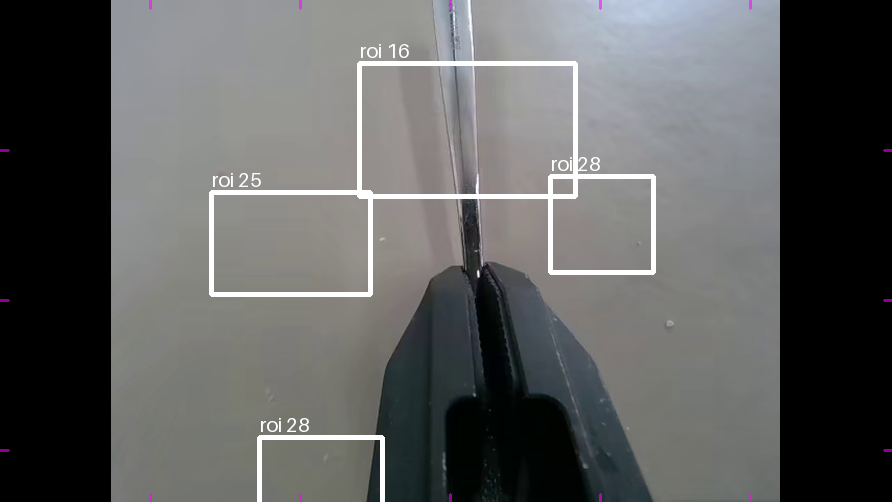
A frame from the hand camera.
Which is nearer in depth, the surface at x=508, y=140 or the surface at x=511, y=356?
The surface at x=511, y=356.
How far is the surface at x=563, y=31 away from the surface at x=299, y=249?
118mm.
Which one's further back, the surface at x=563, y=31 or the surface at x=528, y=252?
The surface at x=563, y=31.
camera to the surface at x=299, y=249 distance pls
114mm.
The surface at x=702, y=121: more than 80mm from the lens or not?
Yep.
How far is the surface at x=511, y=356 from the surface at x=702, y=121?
107mm.
